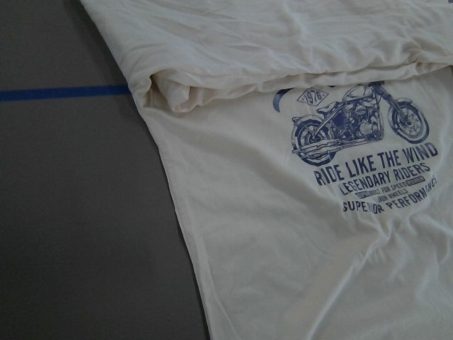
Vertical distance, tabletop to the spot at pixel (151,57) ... 0.6 inches
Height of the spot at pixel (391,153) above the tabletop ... 0.0 inches
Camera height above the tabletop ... 11.1 inches
